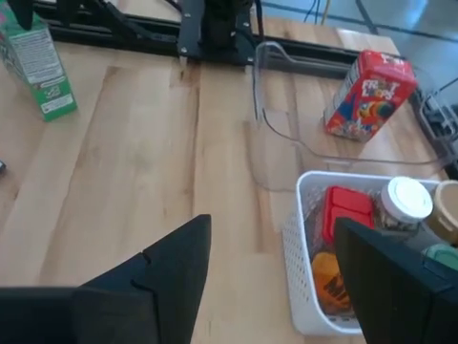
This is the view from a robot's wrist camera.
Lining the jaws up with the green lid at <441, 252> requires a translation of fifteen centimetres right and ten centimetres down.
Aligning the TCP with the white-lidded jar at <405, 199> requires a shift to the right.
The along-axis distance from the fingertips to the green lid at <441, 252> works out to twelve centimetres.
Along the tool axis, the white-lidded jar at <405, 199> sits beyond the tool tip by sixteen centimetres.
